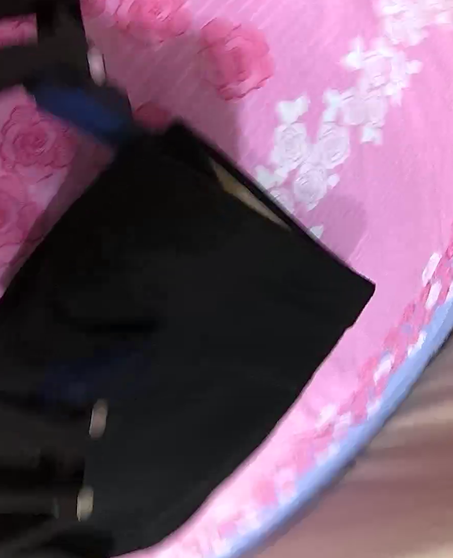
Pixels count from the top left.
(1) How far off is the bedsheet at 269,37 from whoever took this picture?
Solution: Approximately 12.0cm
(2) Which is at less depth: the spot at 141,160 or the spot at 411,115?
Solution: The spot at 141,160
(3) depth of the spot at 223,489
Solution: Approximately 29.3cm
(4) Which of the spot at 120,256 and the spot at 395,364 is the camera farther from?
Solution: The spot at 395,364
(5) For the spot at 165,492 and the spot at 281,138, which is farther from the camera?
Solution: The spot at 165,492
